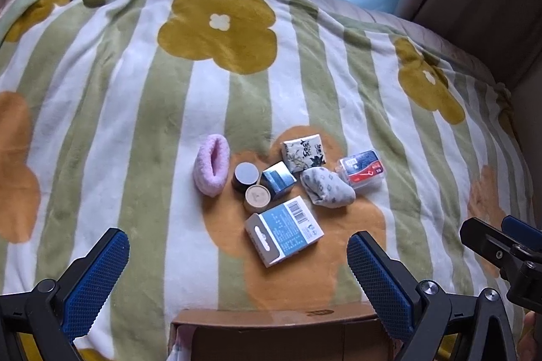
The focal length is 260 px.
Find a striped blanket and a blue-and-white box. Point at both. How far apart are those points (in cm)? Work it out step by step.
Striped blanket: at (71, 129), depth ≈ 37.3 cm
Blue-and-white box: at (279, 232), depth ≈ 34.3 cm
Difference in the image plane ≈ 37.3 cm
Depth difference = 37.3 - 34.3 = 3.0 cm
Straight-line distance = √(difference in the image plane² + depth difference²) = √(37.3² + 3.0²) = 37.4 cm
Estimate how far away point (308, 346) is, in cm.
29.1
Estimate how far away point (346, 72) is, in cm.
53.7
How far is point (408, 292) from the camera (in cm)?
6.3
